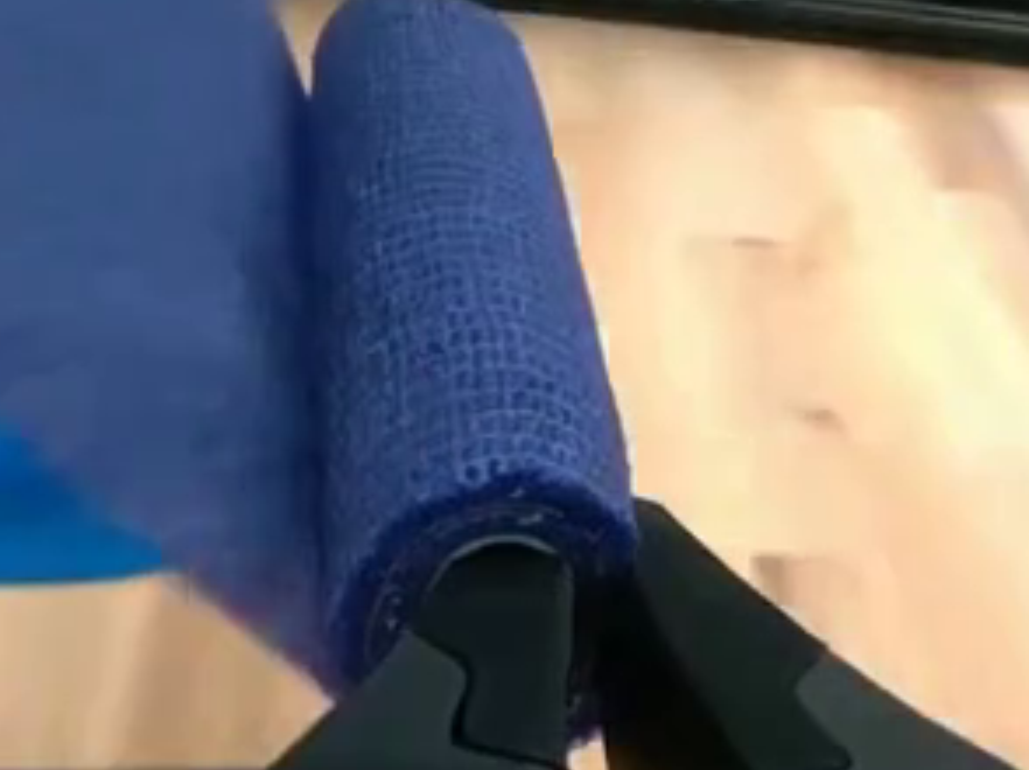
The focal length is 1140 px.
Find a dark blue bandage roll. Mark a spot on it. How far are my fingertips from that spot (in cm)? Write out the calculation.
Where the fingertips would meet: pixel (584, 537), depth ~ 10.9 cm
Dark blue bandage roll: pixel (474, 432), depth ~ 9.4 cm
Ahead = object depth - fingertip depth = 9.4 - 10.9 = -1.5 cm
Right of the fingertips ~ -1.1 cm
Down from the fingertips ~ -1.1 cm
Total distance = sqrt(ahead**2 + right**2 + down**2) = sqrt((-1.5)**2 + (-1.1)**2 + (-1.1)**2) = 2.2 cm
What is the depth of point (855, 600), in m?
0.328
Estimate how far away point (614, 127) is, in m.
0.495
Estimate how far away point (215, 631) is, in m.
0.295
